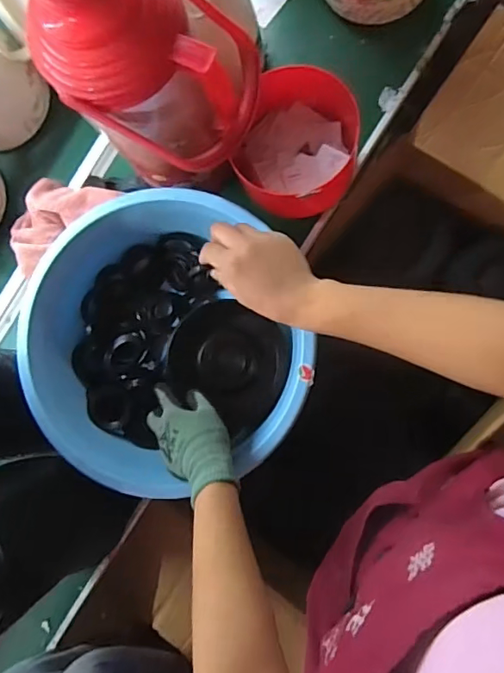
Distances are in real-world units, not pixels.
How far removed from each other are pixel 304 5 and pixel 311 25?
0.032 m

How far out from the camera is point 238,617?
42.0 centimetres

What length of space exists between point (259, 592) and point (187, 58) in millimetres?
486

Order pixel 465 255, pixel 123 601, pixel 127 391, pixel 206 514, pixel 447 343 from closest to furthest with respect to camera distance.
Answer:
pixel 447 343
pixel 206 514
pixel 127 391
pixel 465 255
pixel 123 601

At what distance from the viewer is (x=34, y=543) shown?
627 mm

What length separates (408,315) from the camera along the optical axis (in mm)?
429

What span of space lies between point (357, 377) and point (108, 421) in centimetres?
42.5

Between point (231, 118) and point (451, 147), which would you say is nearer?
point (231, 118)

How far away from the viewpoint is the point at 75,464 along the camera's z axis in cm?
64.4

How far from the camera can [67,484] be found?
0.670m

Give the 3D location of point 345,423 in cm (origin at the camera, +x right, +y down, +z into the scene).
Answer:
(16.2, 15.2, 88.1)

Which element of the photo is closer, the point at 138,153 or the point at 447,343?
the point at 447,343

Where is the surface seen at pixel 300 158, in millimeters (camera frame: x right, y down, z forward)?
(69, -254, 722)

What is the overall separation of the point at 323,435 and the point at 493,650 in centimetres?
66.5

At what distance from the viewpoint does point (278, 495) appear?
2.890ft

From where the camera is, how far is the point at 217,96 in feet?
1.750

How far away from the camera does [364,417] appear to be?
870mm

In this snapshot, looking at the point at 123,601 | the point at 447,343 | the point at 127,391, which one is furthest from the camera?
the point at 123,601

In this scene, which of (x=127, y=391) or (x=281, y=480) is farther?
(x=281, y=480)

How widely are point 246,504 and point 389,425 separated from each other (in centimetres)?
28.1

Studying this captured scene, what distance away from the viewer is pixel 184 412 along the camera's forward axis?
0.595 metres

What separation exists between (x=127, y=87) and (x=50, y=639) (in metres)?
0.772

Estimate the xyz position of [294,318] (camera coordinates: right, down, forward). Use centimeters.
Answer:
(4.1, -1.7, 48.9)
